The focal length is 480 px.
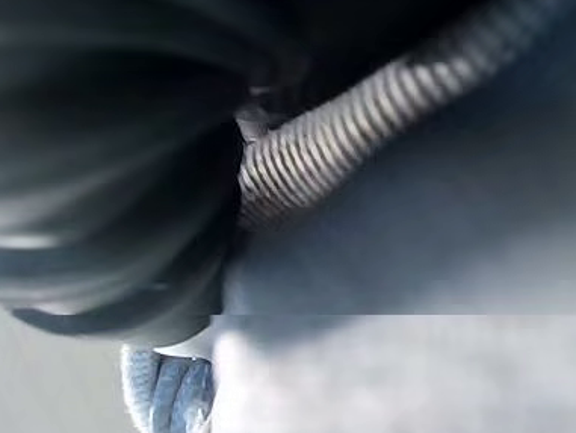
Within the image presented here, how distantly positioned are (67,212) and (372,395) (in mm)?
51

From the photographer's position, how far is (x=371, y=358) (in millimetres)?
75

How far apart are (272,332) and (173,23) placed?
52 millimetres

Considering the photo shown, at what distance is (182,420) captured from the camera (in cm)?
11.3

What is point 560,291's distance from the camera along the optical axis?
6.2 cm

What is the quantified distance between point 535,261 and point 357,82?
3.9cm

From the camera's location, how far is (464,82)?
73mm

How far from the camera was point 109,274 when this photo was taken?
7.4 cm

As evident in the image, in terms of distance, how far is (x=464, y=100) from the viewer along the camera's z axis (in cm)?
7.5

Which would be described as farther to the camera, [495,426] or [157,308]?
[157,308]

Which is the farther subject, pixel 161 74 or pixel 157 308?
pixel 157 308

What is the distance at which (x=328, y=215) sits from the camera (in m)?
0.08

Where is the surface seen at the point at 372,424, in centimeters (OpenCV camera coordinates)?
(1.3, 3.3, 7.2)

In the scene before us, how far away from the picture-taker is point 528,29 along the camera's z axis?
7.1 cm

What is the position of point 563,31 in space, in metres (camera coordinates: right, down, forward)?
(0.040, -0.027, 0.069)

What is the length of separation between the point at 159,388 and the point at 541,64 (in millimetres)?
106

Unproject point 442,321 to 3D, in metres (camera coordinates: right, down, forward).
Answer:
(0.024, 0.016, 0.070)

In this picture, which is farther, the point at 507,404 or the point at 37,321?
the point at 37,321

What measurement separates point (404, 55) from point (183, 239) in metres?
0.04

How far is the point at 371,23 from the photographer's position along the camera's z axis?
0.07 m
